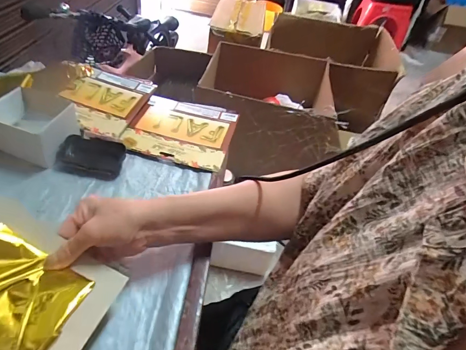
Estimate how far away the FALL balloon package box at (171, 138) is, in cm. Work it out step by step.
Edge pixels: (121, 134), (224, 161)
Real span ≈ 20.2 cm
Span in pixels = sqrt((224 - 121)^2 + (161 - 134)^2) = 106 px
Focal length ≈ 310 px
Distance from the camera = focal length * real span / span in pixels = 310 * 20.2 / 106 = 59.1 cm
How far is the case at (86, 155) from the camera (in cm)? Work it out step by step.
Edge pixels: (57, 150), (122, 165)
Real span ≈ 11.0 cm
Span in pixels = sqrt((122 - 57)^2 + (165 - 150)^2) = 67 px
Distance from the camera = focal length * real span / span in pixels = 310 * 11.0 / 67 = 50.9 cm
